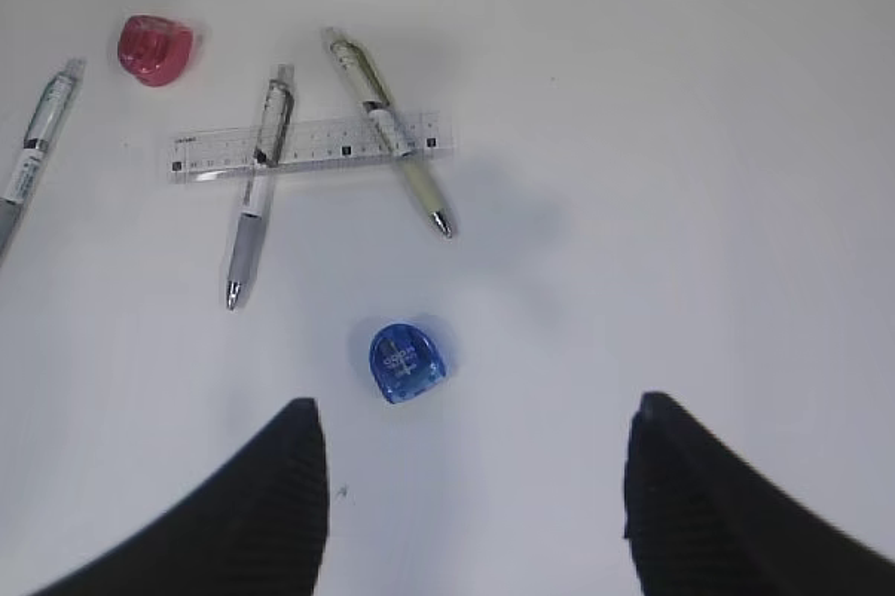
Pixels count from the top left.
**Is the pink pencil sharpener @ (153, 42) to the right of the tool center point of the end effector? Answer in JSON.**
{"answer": false}

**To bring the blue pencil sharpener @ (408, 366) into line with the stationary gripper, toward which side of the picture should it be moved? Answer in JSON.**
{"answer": "right"}

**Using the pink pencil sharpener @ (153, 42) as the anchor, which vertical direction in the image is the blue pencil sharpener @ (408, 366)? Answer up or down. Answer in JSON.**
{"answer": "down"}

